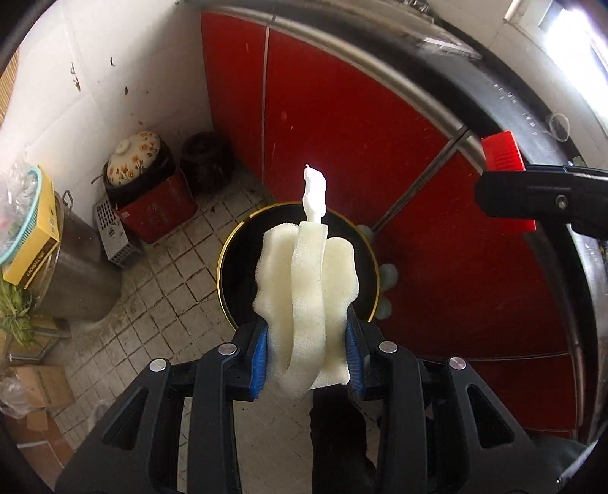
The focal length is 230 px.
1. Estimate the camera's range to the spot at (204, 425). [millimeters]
44 mm.
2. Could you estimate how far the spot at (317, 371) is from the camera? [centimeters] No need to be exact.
8 cm.
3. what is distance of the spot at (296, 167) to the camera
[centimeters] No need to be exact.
56 cm.
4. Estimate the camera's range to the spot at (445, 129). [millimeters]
207 mm.
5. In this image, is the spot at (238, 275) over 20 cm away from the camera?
Yep.
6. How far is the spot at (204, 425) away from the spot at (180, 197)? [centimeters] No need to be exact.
83 cm.
